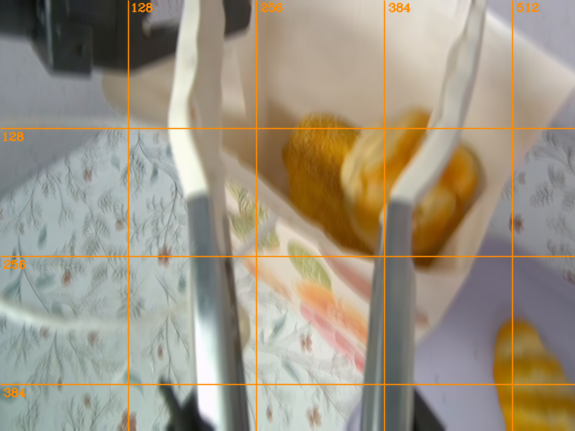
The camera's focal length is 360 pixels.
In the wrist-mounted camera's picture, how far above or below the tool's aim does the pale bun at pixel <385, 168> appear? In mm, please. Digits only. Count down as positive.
-8

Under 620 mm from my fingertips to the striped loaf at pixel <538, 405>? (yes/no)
Yes.

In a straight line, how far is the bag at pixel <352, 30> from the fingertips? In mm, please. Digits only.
224

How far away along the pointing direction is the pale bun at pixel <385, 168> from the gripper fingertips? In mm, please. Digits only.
137

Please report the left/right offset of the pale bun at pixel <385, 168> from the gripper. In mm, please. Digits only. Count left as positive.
-49

